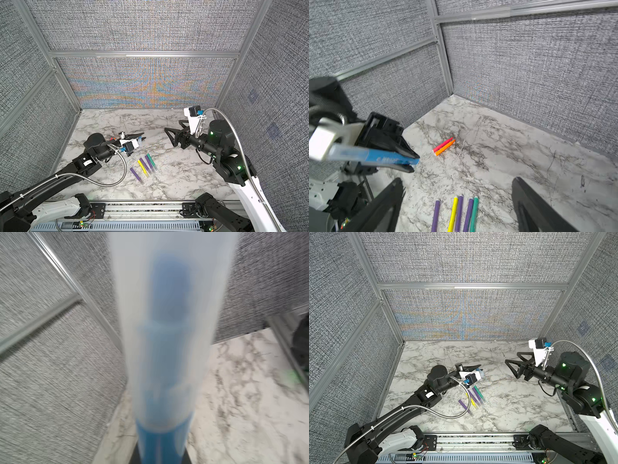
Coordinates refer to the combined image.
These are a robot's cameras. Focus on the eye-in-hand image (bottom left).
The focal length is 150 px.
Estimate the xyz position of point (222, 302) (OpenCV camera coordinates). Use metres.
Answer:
(0.289, -0.178, 0.628)

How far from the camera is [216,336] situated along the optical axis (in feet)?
2.371

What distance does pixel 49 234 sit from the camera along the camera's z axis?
2.170ft

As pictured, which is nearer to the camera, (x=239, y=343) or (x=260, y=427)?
(x=260, y=427)

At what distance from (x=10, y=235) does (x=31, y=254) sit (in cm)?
7.1

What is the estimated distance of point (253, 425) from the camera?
36.2 centimetres

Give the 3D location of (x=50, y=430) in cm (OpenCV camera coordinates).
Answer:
(-37.7, 28.0, 53.2)

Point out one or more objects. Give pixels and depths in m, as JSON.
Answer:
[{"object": "blue pen", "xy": [159, 456], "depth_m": 0.052}]

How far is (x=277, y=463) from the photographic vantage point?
29.3cm

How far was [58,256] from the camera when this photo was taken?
70.6 centimetres

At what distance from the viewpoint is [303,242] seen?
451 mm

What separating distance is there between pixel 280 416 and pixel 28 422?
0.748 meters

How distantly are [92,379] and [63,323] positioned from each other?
279 mm

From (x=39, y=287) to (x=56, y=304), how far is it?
0.264 feet

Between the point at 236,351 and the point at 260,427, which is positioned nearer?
the point at 260,427

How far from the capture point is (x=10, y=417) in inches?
18.10

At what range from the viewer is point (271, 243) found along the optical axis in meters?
0.473

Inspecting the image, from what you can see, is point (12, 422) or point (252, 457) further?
point (12, 422)
